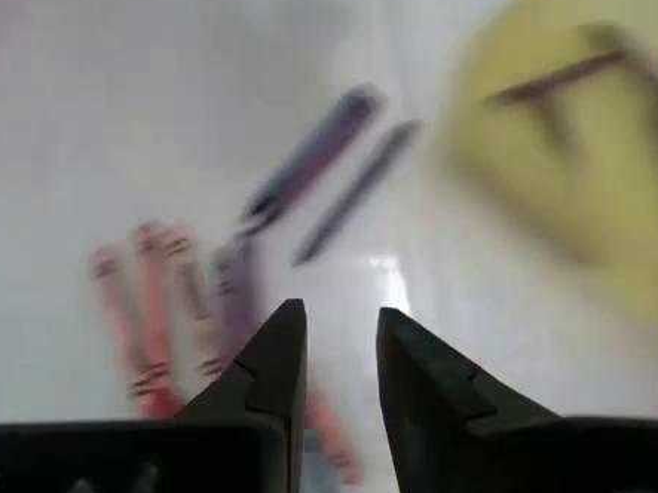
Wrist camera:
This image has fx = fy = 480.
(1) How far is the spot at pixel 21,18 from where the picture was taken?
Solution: About 29 cm from the camera.
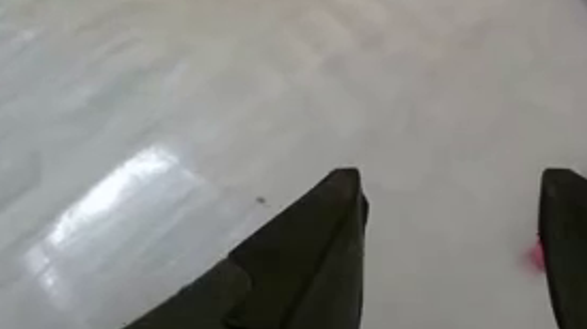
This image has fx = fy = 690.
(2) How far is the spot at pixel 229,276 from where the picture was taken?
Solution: About 7 cm from the camera.
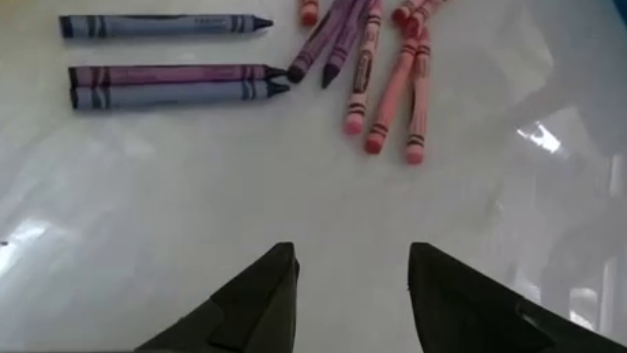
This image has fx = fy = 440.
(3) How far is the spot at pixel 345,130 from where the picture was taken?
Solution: About 23 cm from the camera.
